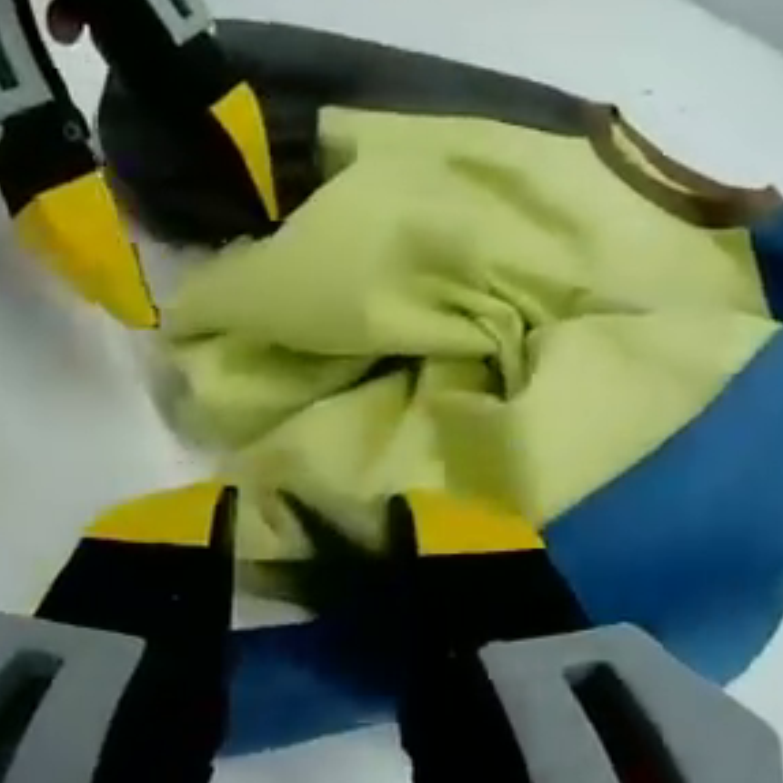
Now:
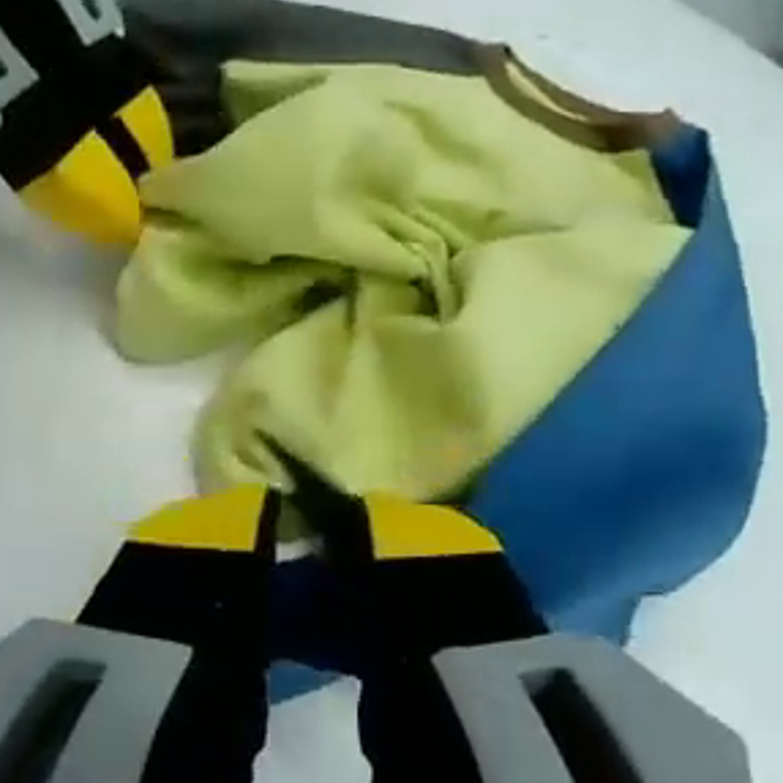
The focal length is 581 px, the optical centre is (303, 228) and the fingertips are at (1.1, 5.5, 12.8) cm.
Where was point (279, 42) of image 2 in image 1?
[375, 89]
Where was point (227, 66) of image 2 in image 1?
[324, 112]
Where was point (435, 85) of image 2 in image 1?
[533, 145]
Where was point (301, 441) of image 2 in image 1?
[329, 505]
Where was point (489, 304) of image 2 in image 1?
[552, 386]
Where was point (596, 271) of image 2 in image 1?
[671, 360]
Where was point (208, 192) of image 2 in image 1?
[272, 249]
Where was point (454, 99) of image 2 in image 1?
[551, 161]
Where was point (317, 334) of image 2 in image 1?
[370, 403]
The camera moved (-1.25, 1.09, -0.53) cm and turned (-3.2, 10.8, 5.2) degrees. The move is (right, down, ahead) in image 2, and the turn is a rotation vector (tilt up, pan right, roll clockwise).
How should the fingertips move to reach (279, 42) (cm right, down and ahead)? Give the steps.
Same point in image 1: (375, 89)
Lens distortion: too large to triangulate
Depth by eye ≈ 33.4 cm
Right of the camera ≈ -1.4 cm
Down from the camera ≈ -11.1 cm
Offset = (right, down, depth) − fingertips = (-1.4, -11.1, 33.4) − (1.1, 5.5, 12.8) = (-2.5, -16.6, 20.6) cm
Between the fingers? no
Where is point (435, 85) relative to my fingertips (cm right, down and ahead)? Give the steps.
Same point in image 1: (533, 145)
Lens distortion: too large to triangulate
Depth by eye ≈ 31.9 cm
Right of the camera ≈ 7.5 cm
Down from the camera ≈ -8.1 cm
Offset = (right, down, depth) − fingertips = (7.5, -8.1, 31.9) − (1.1, 5.5, 12.8) = (6.4, -13.6, 19.1) cm
Between the fingers? no
